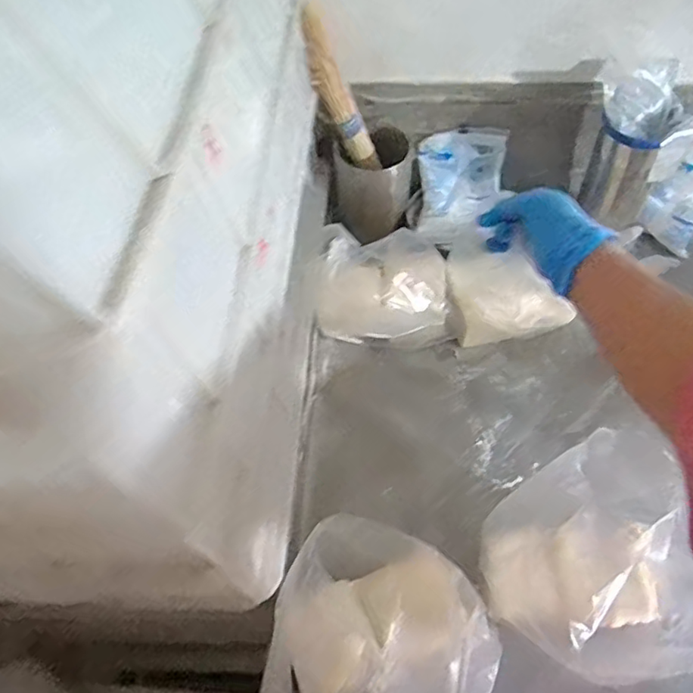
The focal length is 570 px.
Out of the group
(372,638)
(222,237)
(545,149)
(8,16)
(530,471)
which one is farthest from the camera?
(545,149)

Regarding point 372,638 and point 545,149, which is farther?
point 545,149

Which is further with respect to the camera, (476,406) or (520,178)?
(520,178)

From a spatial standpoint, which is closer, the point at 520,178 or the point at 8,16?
the point at 8,16

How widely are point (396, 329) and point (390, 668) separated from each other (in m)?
0.37

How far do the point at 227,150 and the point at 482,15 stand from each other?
0.46 metres

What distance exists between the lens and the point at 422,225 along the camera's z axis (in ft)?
2.76

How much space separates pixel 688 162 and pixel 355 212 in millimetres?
479

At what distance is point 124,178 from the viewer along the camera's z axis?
0.727 feet

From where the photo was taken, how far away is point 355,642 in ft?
1.64

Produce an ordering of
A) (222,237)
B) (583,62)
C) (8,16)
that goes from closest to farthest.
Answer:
(8,16)
(222,237)
(583,62)

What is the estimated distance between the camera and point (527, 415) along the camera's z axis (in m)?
0.70

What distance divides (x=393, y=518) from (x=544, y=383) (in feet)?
0.86

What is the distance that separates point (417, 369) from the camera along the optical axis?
748 mm

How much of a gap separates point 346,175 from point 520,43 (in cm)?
27.1

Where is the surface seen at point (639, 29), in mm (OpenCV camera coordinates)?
(362, -391, 705)

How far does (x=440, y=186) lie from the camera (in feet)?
2.79

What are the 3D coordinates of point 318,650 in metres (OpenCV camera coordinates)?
(-0.024, 0.268, 0.496)

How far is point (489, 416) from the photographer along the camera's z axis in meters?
0.70

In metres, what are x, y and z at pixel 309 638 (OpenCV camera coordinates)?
(-0.033, 0.258, 0.499)

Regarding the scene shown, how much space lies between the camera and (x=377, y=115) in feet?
2.60

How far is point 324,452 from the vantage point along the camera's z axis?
2.235ft

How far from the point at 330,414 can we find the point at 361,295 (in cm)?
14.8
